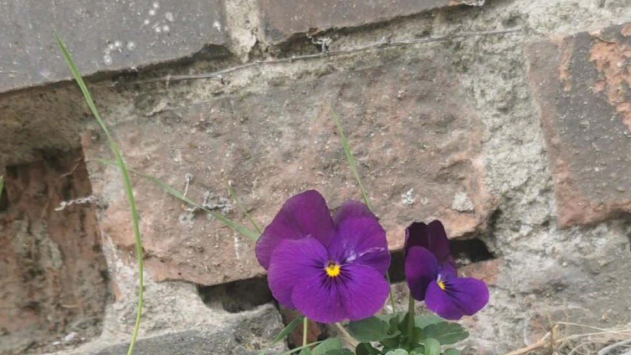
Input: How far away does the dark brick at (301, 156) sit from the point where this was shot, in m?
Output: 0.454
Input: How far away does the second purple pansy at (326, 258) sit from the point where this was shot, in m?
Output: 0.402
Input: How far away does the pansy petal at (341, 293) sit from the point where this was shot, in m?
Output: 0.395
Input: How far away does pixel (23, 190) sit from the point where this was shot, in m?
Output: 0.487
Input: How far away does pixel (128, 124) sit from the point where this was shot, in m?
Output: 0.457
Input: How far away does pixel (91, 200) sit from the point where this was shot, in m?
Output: 0.465
